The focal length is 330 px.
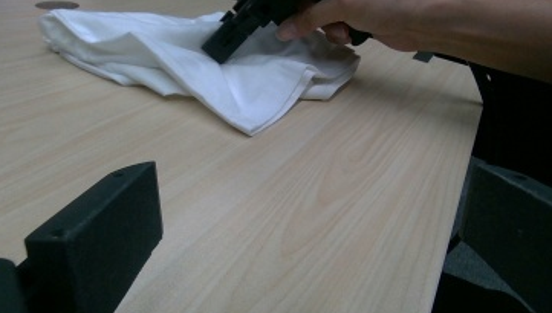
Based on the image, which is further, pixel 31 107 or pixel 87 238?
pixel 31 107

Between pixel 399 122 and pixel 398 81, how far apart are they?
0.095 meters

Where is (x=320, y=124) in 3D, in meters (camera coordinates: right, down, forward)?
(0.036, -0.026, 0.266)

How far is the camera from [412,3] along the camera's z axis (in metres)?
0.254

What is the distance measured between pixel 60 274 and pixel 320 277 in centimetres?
11.6

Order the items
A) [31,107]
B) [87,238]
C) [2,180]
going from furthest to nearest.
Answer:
1. [31,107]
2. [2,180]
3. [87,238]

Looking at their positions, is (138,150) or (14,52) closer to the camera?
(138,150)

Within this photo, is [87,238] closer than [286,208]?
Yes

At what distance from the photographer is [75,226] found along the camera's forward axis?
0.063 m

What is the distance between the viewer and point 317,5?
0.933 ft

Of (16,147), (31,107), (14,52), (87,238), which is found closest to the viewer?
(87,238)

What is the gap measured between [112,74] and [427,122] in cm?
27.7

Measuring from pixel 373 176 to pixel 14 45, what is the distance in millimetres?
360

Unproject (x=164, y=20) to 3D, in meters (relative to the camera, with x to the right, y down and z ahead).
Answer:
(-0.115, -0.140, 0.340)

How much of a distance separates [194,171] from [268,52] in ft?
0.531

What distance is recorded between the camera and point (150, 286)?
0.466 ft

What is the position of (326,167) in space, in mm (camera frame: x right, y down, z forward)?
(34, 7, 222)

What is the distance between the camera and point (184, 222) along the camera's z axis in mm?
172

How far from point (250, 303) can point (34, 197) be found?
12.7cm

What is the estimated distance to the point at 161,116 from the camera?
0.251 m

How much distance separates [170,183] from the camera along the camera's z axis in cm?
19.4

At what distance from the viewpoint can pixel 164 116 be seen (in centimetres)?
25.1

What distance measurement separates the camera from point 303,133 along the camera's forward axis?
0.252 meters
